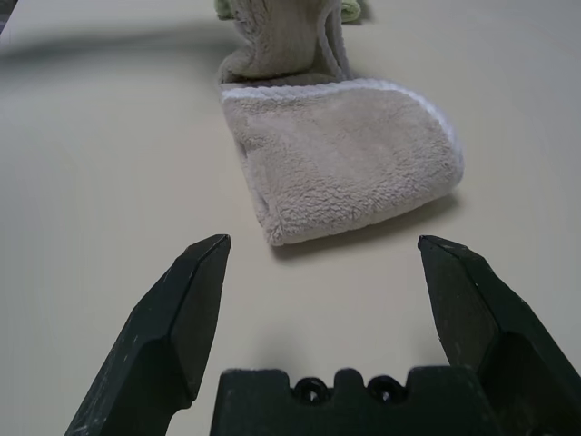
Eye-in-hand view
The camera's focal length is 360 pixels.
From where this photo was taken, how far away is the spot at pixel [382, 159]? (in cm) Answer in JSON. -> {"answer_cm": 21.3}
I'd like the distance from the camera to the spot at pixel [150, 401]. (in cm) Answer in JSON. -> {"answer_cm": 7.5}
how far is the spot at pixel [228, 182] from the spot at pixel [148, 331] in real life
(in cm) Answer in JSON. -> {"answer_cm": 17.0}
which of the spot at pixel [378, 107] and the spot at pixel [216, 89] does the camera see from farther away
Answer in JSON. -> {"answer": "spot at pixel [216, 89]"}
How far away from the viewer does the spot at pixel [148, 331] sit? (in cm) Answer in JSON. -> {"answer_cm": 7.7}
Estimate the true distance between the spot at pixel [382, 159] and the spot at pixel [150, 401]. (in cm) Answer in JSON. -> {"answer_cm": 17.9}
What's the camera's distance to the spot at pixel [279, 27]? (in cm) Answer in JSON. -> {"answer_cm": 25.7}
Does the spot at pixel [228, 182] fall at a range of less than 20 centimetres from the camera? Answer in JSON. -> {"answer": false}
